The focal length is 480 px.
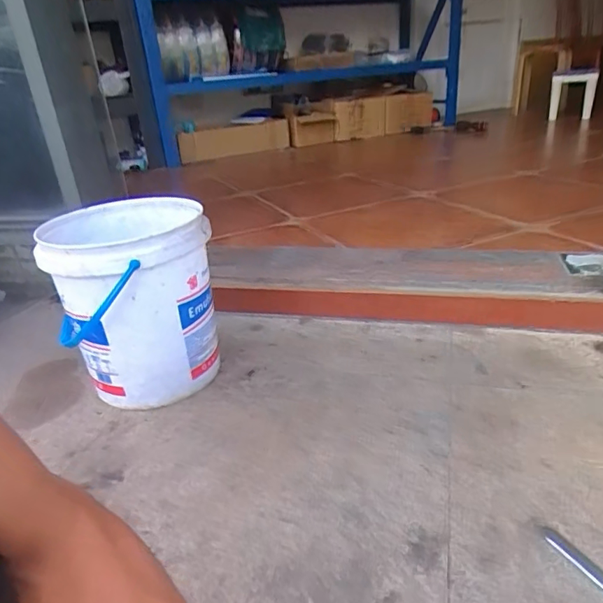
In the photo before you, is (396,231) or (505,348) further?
(396,231)

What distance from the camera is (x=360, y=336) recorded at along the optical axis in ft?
3.53

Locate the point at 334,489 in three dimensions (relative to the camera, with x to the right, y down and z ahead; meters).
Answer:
(0.048, 0.274, 0.706)

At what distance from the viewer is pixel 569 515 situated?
0.63 m

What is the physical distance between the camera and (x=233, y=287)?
1.22 metres

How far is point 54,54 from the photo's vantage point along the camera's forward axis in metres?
1.14

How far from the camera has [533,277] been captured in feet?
3.35

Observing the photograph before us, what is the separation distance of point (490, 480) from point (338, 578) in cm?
26.4

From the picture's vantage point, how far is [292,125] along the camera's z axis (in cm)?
271.5

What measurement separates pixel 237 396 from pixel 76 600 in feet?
2.03

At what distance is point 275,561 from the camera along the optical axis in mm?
610

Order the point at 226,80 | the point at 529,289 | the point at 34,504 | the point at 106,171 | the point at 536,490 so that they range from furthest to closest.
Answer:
the point at 226,80 → the point at 106,171 → the point at 529,289 → the point at 536,490 → the point at 34,504

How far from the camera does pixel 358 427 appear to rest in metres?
0.82

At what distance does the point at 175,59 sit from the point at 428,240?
182.4 cm

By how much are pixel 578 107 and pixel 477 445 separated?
2.24 metres

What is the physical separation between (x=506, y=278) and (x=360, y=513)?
0.63m

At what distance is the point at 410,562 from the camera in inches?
23.26

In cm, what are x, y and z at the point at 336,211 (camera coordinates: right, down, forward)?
(11.1, -28.3, 152.2)

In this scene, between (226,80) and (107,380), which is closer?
(107,380)

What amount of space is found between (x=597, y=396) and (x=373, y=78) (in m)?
2.07

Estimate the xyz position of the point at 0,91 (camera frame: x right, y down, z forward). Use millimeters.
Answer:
(-735, -513, 1180)

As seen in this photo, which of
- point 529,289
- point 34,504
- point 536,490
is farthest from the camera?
point 529,289

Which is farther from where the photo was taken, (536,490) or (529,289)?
(529,289)
